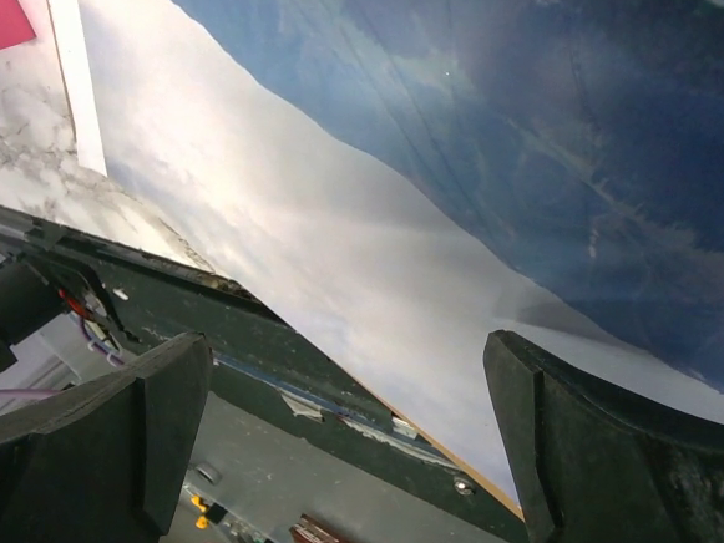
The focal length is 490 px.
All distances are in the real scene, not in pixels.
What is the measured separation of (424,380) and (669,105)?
14.2 centimetres

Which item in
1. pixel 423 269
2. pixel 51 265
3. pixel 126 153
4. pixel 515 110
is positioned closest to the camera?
pixel 515 110

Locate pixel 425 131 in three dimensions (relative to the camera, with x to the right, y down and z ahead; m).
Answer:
(0.017, -0.038, 0.134)

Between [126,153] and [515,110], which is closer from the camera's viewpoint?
[515,110]

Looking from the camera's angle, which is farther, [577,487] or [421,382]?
[421,382]

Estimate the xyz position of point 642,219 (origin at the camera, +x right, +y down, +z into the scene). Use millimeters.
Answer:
(67, -12, 115)

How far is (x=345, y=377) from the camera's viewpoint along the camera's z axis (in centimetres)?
26.5

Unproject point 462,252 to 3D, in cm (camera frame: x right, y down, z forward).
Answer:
(3.2, -0.6, 15.4)

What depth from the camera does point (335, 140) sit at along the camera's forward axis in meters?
0.15

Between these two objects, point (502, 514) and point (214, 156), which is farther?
point (502, 514)

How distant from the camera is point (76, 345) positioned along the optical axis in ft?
2.05

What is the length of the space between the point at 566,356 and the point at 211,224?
16.3cm

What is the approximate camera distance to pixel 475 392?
0.20 metres

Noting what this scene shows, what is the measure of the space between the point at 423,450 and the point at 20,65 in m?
0.29

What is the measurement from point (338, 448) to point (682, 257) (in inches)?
10.22

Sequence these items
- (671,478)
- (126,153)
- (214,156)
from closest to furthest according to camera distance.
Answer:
(671,478), (214,156), (126,153)

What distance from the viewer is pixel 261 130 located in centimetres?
17.2

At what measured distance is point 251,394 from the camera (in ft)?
1.17

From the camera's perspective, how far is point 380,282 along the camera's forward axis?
0.609ft

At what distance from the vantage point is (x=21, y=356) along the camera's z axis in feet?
2.35

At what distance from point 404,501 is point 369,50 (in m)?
0.28

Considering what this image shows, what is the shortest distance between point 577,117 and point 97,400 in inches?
4.55

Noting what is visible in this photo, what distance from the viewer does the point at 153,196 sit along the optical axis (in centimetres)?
24.5
